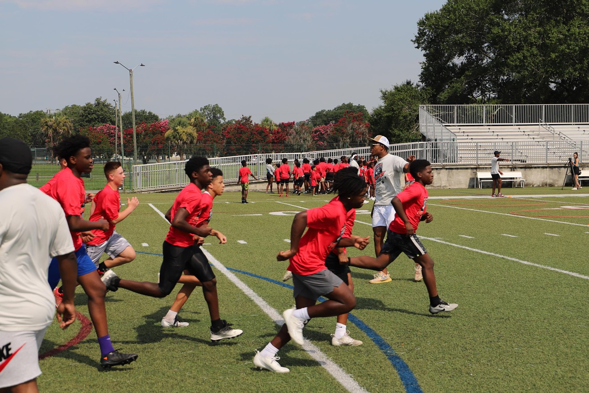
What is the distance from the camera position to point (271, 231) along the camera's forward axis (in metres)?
14.0

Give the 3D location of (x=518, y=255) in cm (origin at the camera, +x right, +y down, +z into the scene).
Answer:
(385, 102, 1023)

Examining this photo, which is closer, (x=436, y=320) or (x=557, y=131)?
(x=436, y=320)

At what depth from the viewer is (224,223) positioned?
1597 cm

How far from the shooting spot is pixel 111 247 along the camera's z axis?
7176 mm

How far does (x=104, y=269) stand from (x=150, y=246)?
15.6 feet

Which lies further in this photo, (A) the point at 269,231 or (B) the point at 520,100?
(B) the point at 520,100

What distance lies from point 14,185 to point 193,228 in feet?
7.63

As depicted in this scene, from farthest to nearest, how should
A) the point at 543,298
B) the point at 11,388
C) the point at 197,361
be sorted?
1. the point at 543,298
2. the point at 197,361
3. the point at 11,388

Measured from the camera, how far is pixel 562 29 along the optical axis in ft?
146

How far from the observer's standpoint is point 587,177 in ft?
106

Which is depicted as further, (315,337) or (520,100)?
(520,100)

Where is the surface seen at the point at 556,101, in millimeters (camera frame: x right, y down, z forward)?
(23205, -8393, 52625)

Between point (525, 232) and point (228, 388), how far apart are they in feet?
34.7

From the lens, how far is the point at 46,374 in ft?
15.3

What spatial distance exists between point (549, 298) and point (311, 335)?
10.4ft

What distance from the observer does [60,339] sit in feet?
18.6

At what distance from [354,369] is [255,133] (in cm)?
6229

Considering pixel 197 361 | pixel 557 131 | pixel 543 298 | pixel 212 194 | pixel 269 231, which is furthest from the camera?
pixel 557 131

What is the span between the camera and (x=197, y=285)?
18.8 feet

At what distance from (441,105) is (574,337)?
121 feet

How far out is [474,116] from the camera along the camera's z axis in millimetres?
42750

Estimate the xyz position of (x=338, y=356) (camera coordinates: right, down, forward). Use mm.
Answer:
(372, 1363, 5078)
